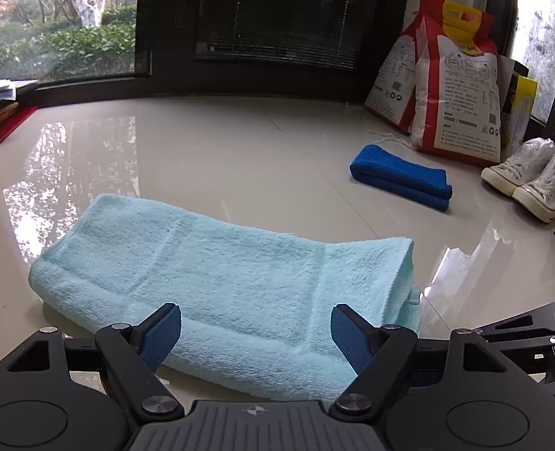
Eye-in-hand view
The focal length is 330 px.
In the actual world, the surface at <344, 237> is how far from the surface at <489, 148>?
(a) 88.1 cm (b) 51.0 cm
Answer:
b
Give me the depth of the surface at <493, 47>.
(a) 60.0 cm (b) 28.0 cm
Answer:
a
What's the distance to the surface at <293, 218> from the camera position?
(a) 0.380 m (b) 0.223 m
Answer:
a
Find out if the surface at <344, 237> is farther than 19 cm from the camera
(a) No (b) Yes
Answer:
b
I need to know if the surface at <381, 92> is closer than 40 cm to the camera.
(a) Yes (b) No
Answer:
b
